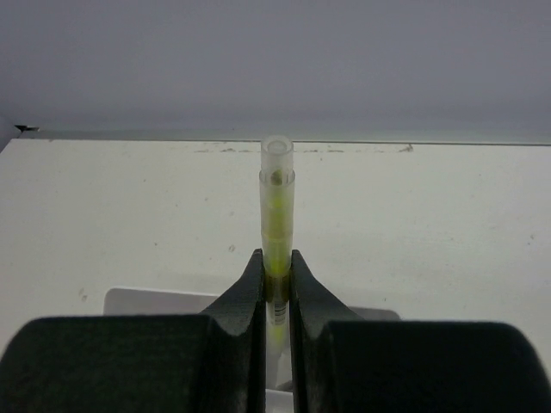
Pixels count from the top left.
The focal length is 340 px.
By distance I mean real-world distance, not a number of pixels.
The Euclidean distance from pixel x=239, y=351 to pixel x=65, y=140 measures 628 millimetres.
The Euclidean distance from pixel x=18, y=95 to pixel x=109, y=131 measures 155 millimetres.
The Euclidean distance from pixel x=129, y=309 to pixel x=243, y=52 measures 300 millimetres.
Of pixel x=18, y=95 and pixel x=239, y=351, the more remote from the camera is pixel x=18, y=95.
